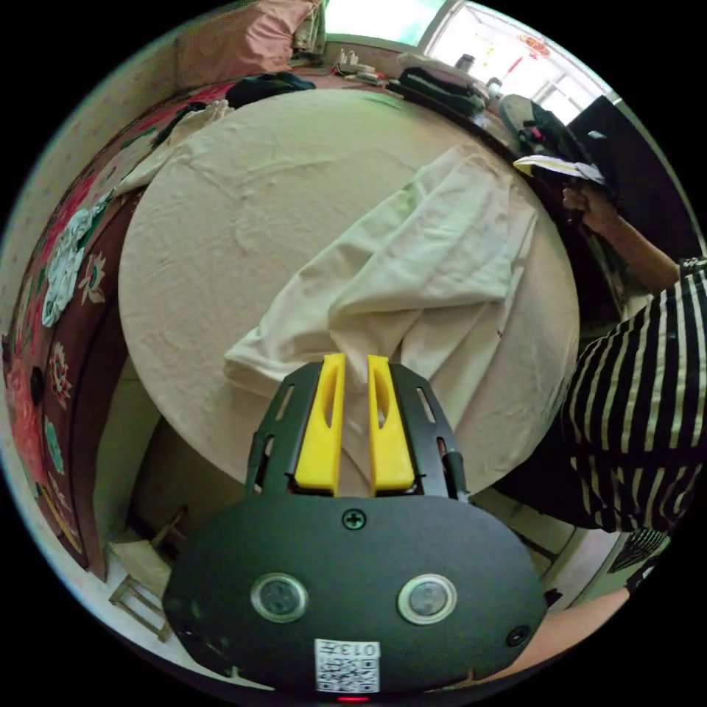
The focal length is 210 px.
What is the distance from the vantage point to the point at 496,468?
239 millimetres

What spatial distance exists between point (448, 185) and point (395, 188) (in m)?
0.096

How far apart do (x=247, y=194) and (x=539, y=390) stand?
0.541m

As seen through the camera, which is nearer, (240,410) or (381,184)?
(240,410)

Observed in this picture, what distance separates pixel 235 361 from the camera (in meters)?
0.163

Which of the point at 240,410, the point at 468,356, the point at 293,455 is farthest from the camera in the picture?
the point at 468,356

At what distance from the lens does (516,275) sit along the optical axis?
10.39 inches

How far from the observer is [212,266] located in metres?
0.190

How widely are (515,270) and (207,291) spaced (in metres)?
0.442

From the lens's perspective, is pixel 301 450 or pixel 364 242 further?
pixel 364 242

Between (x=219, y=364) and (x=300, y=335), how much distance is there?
3.55 inches

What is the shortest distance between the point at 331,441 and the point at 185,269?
0.262 metres

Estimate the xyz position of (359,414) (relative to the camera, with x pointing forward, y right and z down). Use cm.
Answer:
(20.4, 0.4, 5.6)

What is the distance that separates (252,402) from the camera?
0.187 metres

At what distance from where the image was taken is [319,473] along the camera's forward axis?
0.201 ft

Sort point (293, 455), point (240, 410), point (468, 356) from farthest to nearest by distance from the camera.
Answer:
point (468, 356)
point (240, 410)
point (293, 455)

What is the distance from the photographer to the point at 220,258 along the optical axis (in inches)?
7.56

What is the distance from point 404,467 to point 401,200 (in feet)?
1.061

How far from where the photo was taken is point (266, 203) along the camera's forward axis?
8.16 inches

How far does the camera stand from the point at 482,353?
230 mm

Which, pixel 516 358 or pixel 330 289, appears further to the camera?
pixel 516 358

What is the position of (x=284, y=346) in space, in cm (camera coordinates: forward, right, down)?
(19.4, -7.0, -1.2)

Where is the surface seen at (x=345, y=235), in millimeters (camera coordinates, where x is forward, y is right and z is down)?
(216, -13, -144)
